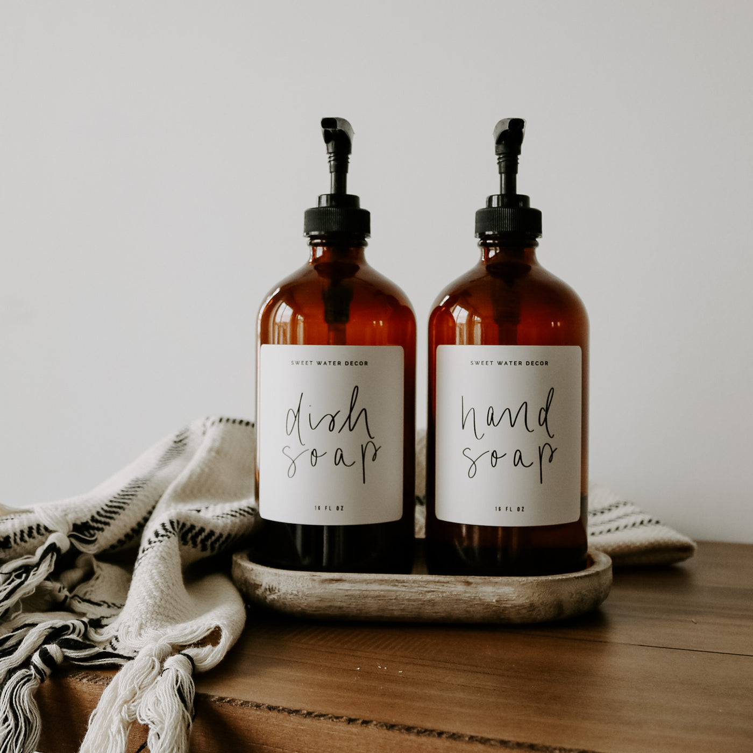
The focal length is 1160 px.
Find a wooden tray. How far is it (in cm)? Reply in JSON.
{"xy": [425, 595], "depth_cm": 52.9}
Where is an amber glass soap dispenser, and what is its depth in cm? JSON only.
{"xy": [505, 400], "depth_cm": 53.2}
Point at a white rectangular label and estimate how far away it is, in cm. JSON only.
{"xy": [508, 434], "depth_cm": 53.2}
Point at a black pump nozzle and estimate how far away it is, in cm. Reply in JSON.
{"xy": [338, 197], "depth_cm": 55.2}
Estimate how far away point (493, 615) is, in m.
0.528
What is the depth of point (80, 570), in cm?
57.8
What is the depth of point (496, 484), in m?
0.532
